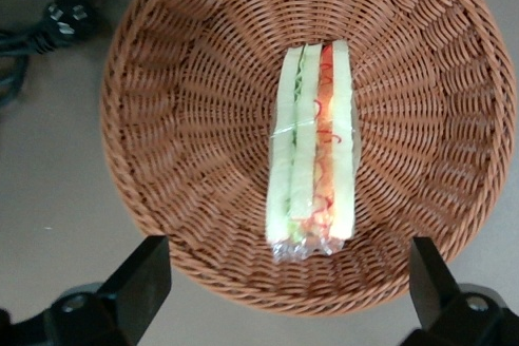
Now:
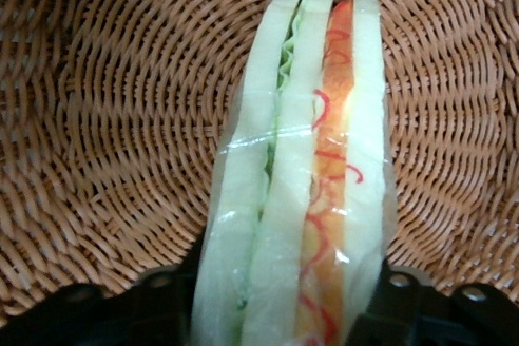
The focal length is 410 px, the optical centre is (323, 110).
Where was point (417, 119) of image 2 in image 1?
[384, 106]
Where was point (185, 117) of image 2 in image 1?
[247, 125]
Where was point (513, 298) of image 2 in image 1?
[457, 206]
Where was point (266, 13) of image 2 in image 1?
[285, 59]
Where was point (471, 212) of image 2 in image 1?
[432, 160]
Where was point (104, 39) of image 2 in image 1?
[197, 87]
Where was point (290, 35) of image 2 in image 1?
[299, 71]
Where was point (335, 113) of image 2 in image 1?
[325, 110]
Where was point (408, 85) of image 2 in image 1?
[376, 87]
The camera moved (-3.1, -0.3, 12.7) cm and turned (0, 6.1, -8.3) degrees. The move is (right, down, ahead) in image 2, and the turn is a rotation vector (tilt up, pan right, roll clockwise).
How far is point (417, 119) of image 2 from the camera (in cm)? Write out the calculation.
Match in image 1: (384, 106)
Lens distortion: small
Corrected for the turn = (384, 106) rotated by (0, -6.1, 8.3) degrees = (340, 112)
Shift in x = 340 - 417 = -77 px
Pixels from centre = 340 - 323 = 17 px
Depth = (focal length × move right - pixels from centre × move ahead) / shift = (410 × (-3.1) - 17 × 12.7) / (-77) = (-1271 - 215.9) / (-77) = -1486.9 / (-77) = 19.3 cm
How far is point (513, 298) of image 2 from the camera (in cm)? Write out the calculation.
Match in image 1: (457, 206)
Lens distortion: small
Corrected for the turn = (457, 206) rotated by (0, -6.1, 8.3) degrees = (396, 218)
Shift in x = 396 - 513 = -117 px
Pixels from centre = 396 - 323 = 73 px
Depth = (focal length × move right - pixels from centre × move ahead) / shift = (410 × (-3.1) - 73 × 12.7) / (-117) = (-1271 - 927.1) / (-117) = -2198.1 / (-117) = 18.8 cm
